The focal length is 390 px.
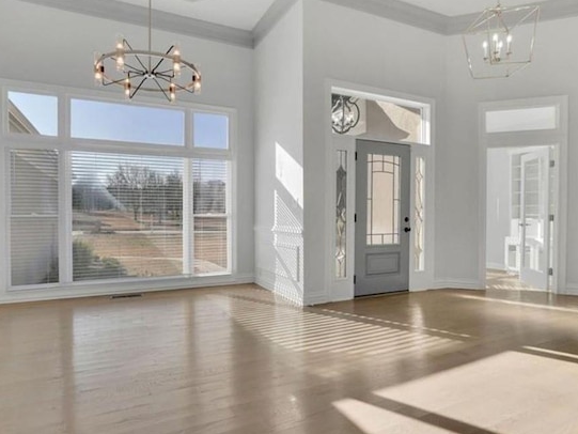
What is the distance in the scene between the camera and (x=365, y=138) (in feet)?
18.3

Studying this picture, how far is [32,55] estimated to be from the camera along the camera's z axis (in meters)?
4.96

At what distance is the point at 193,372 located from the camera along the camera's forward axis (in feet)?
9.40

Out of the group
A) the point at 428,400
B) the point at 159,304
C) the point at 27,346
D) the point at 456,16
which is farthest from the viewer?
the point at 456,16

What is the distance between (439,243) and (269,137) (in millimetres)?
3131

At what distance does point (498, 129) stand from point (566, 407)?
4.74m

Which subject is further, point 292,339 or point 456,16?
point 456,16

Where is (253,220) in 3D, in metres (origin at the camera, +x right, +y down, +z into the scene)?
(-0.59, 0.06, 6.47)

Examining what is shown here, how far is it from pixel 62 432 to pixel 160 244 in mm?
3945

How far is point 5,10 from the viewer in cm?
481

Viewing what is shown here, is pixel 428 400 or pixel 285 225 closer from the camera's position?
pixel 428 400

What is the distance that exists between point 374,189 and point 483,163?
70.6 inches

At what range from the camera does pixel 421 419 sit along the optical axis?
7.48ft

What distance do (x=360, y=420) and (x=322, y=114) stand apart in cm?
387

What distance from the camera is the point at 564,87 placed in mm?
5750

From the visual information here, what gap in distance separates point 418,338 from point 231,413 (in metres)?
2.17

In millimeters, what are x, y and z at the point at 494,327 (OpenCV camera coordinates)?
(2114, 1144, 4122)

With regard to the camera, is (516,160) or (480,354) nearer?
(480,354)

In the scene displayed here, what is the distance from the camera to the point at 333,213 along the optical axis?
17.4 feet

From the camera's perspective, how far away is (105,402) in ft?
7.82

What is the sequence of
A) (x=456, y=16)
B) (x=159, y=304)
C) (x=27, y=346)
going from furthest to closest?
(x=456, y=16), (x=159, y=304), (x=27, y=346)

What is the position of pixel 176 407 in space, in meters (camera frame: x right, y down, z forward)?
(-0.69, 1.17, 2.33)

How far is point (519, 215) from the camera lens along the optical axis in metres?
7.00
